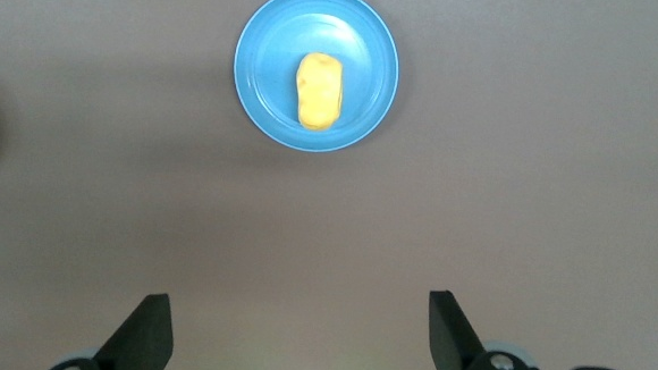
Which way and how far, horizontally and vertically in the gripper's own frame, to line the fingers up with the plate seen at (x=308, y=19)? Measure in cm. It's 1.1 cm to the left and 16.1 cm up.
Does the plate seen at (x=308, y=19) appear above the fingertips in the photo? Yes.
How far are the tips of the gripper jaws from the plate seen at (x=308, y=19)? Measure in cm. About 41.8 cm from the plate seen at (x=308, y=19).
